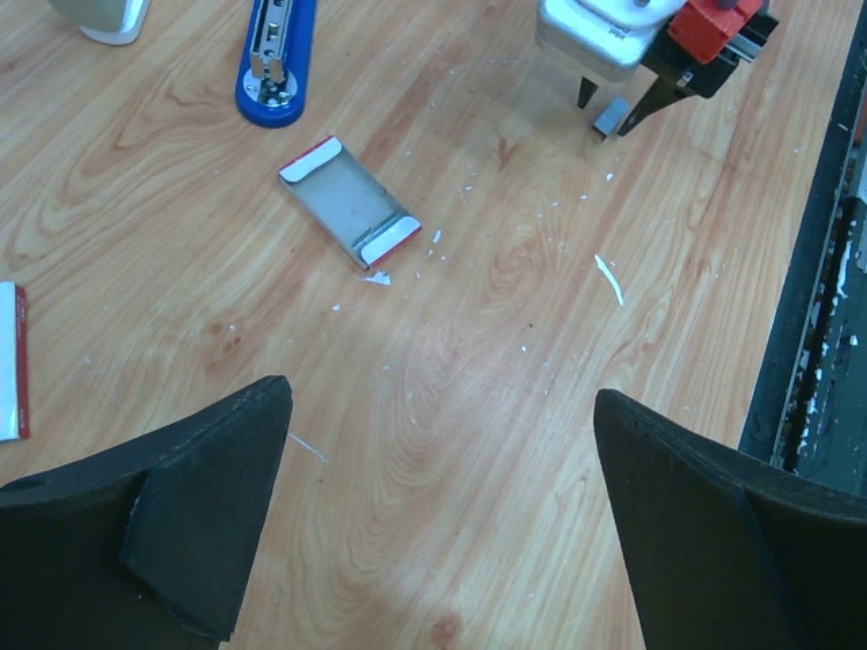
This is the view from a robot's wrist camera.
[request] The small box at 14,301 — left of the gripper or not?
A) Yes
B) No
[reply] A) Yes
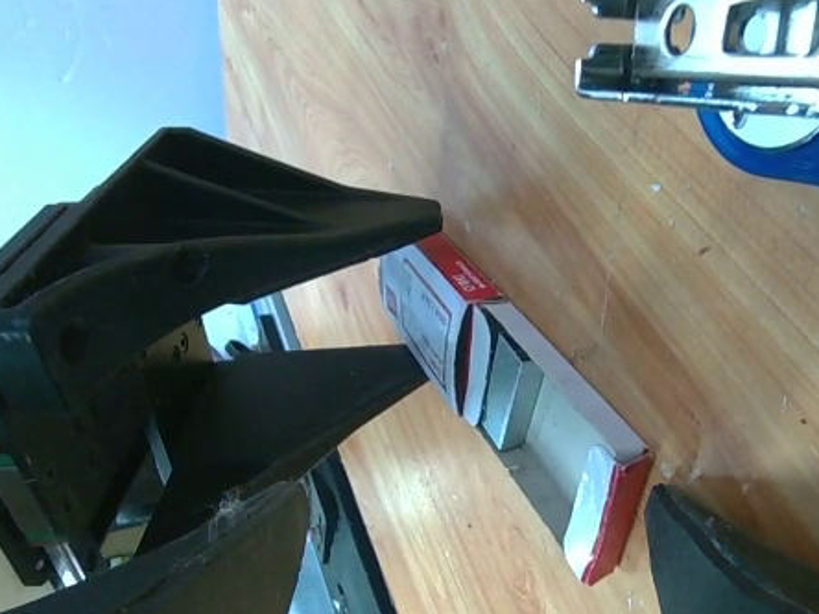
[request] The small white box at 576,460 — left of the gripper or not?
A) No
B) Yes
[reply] A) No
